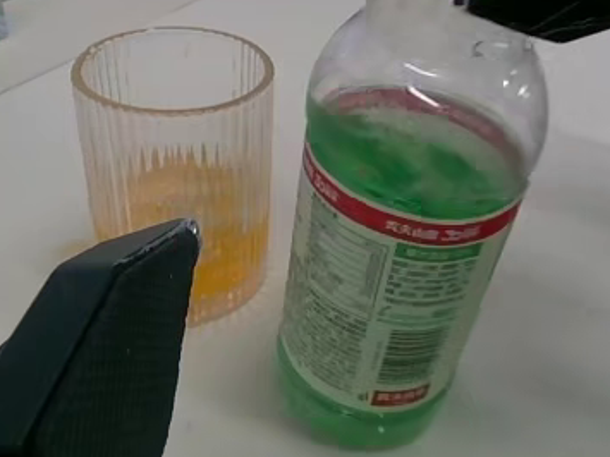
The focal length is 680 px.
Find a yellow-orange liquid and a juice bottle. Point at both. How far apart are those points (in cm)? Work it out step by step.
Yellow-orange liquid: pixel (222, 196), depth ≈ 24.5 cm
Juice bottle: pixel (428, 110), depth ≈ 16.8 cm
Difference in the image plane ≈ 7.1 cm
Depth difference = 24.5 - 16.8 = 7.7 cm
Distance = √(difference in the image plane² + depth difference²) = √(7.1² + 7.7²) = 10.5 cm
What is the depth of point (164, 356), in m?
0.085
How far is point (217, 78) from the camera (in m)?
0.271
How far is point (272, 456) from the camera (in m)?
0.229
